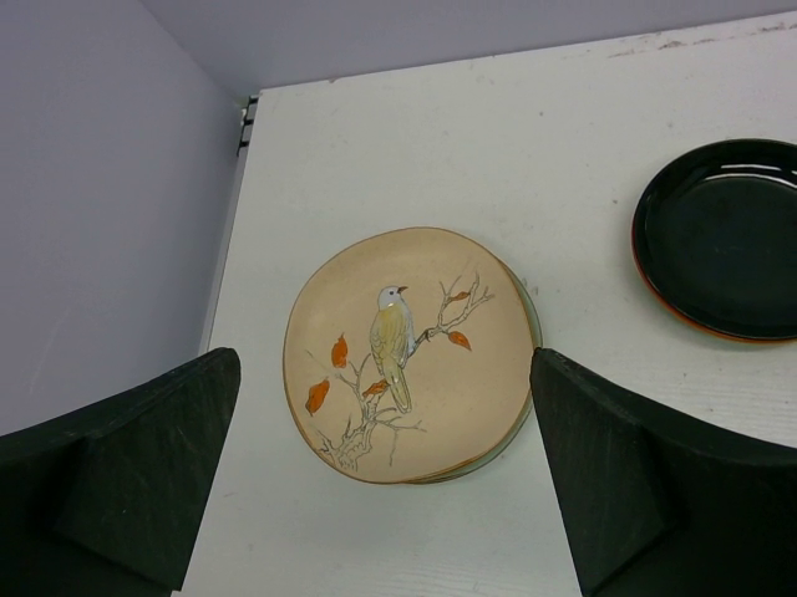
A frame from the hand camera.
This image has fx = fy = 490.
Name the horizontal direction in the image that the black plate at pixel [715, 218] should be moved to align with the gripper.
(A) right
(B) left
B
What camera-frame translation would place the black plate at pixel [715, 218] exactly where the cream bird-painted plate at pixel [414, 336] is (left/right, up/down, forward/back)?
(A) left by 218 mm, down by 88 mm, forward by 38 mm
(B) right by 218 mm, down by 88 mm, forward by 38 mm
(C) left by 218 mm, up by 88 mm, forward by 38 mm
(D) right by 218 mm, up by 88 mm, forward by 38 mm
A
